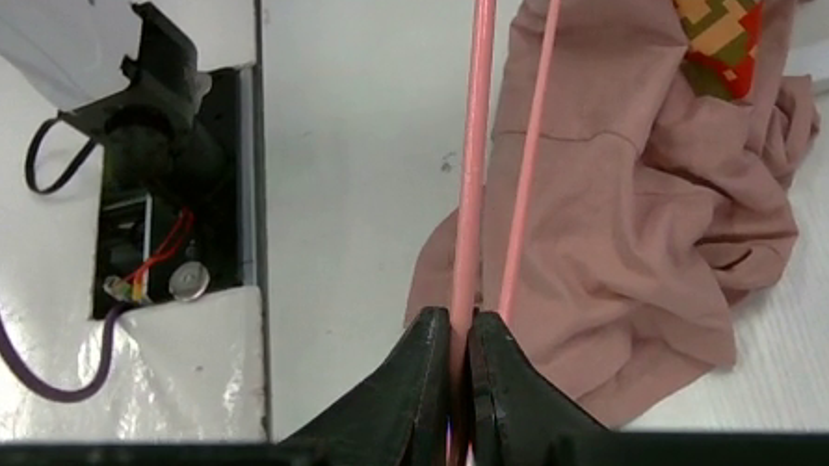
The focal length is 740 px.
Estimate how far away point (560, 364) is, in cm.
40.2
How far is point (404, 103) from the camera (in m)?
0.565
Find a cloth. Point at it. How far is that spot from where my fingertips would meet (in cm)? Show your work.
Where the fingertips would meet: at (458, 324), depth ≈ 14.9 cm
Cloth: at (677, 130), depth ≈ 43.6 cm
Ahead = object depth - fingertip depth = 43.6 - 14.9 = 28.7 cm
Right of the fingertips ≈ 13.0 cm
Down from the fingertips ≈ -7.5 cm
Total distance = √(ahead² + right² + down²) = √(28.7² + 13.0² + (-7.5)²) = 32.4 cm
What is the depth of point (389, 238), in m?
0.515
